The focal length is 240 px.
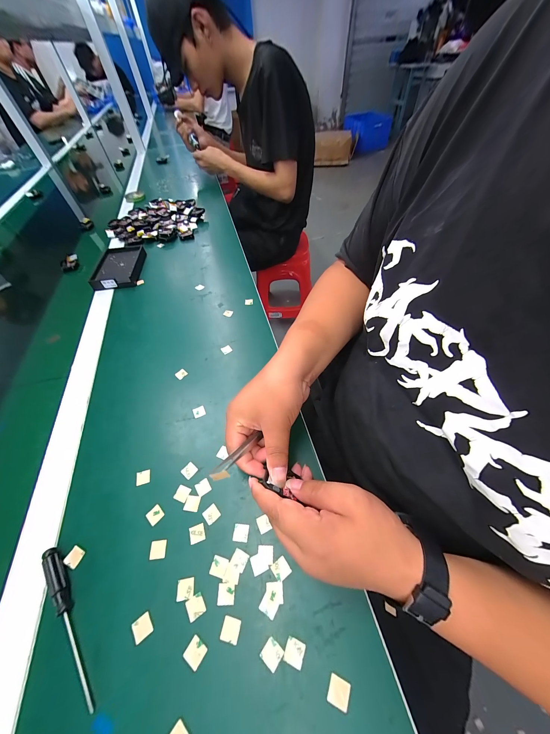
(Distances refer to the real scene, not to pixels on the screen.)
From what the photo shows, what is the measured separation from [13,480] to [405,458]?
18.62 inches

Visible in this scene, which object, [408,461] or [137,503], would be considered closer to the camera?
[408,461]

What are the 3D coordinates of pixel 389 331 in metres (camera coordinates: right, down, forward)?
(0.122, -0.038, 0.256)

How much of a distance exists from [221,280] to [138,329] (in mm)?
200

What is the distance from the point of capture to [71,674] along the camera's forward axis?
0.660 feet

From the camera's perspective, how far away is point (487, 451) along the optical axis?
0.187 m

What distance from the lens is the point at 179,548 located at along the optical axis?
0.821ft

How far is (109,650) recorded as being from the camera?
0.683 ft

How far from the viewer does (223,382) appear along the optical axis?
0.368 m

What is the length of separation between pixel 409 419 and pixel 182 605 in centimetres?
28.5

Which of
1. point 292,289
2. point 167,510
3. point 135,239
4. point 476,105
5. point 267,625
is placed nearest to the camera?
point 476,105

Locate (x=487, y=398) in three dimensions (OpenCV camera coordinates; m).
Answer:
(0.161, 0.024, 0.181)

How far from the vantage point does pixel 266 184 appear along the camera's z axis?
2.703 feet

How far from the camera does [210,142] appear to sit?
0.930 meters

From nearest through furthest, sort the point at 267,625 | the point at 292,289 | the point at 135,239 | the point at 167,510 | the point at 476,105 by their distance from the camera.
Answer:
the point at 476,105
the point at 267,625
the point at 167,510
the point at 135,239
the point at 292,289

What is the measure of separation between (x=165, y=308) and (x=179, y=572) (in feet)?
1.374

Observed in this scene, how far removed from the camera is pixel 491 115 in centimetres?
17.0

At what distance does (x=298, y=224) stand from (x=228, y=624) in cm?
116.9

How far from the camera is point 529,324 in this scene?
0.152m

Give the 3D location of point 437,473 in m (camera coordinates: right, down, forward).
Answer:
(0.155, 0.101, 0.228)

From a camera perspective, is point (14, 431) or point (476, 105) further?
point (14, 431)

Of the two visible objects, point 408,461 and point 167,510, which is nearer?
point 408,461

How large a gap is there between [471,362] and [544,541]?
0.426ft
